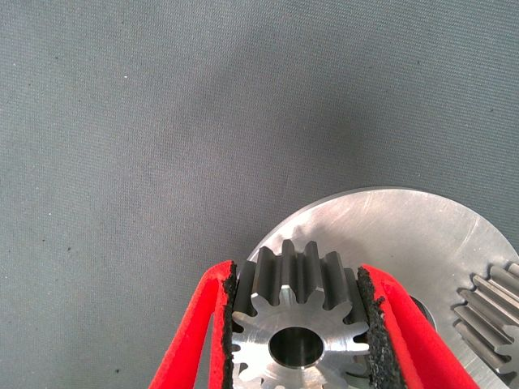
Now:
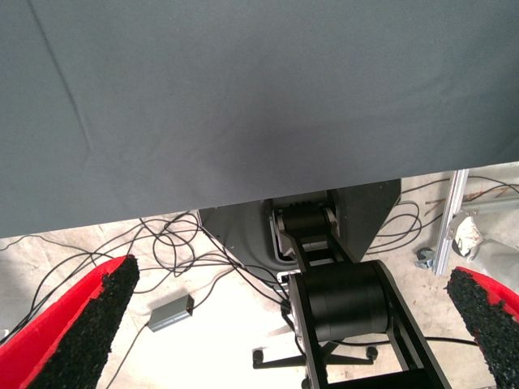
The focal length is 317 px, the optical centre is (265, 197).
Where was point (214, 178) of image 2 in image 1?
out of view
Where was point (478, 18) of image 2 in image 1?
out of view
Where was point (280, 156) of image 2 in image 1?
out of view
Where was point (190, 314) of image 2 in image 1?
out of view
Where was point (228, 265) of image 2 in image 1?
out of view
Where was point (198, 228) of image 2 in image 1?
out of view
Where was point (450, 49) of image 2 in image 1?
out of view
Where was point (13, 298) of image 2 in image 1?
out of view
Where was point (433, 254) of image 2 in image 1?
out of view
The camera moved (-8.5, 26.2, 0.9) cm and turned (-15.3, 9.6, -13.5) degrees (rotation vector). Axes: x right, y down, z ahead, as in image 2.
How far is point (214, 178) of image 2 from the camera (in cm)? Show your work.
Same point in image 1: out of view, so can't triangulate
Depth by eye ≈ 25.9 cm
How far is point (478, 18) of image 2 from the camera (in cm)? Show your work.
Same point in image 1: out of view, so can't triangulate
Depth by eye ≈ 21.5 cm
